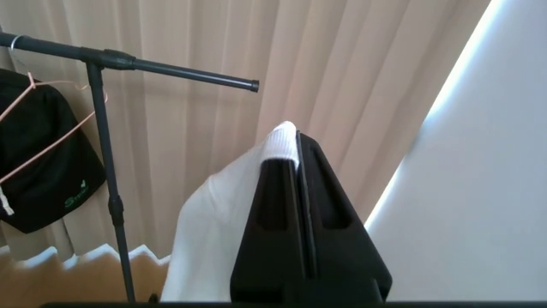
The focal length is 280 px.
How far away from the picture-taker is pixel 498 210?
0.735m

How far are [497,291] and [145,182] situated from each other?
1.252 m

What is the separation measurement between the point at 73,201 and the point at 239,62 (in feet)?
2.282

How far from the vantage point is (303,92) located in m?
0.964

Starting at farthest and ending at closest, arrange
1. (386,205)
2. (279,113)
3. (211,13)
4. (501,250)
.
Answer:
(386,205) → (279,113) → (211,13) → (501,250)

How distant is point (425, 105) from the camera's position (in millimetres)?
947

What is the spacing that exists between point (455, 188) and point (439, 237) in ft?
0.569

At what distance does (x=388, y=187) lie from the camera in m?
1.217

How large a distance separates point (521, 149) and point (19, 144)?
124.0 cm

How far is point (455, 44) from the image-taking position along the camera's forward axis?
33.04 inches

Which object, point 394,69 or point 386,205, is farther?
point 386,205

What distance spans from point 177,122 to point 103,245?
0.864 m

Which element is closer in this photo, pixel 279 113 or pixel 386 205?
pixel 279 113

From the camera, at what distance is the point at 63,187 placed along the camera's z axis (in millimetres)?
808

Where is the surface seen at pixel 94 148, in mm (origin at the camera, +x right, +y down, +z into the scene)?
(-603, -17, 932)

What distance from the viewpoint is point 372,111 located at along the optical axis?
0.987 m

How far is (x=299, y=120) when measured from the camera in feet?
3.390

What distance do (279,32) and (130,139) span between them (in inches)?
27.77

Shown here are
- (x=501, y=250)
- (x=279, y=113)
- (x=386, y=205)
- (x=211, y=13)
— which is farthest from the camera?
(x=386, y=205)

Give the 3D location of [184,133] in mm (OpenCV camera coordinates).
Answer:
(-350, -81, 1099)

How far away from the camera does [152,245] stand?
144.8 centimetres

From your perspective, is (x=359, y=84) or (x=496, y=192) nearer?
(x=496, y=192)

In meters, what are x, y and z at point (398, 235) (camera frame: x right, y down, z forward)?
(0.506, 0.331, 1.140)
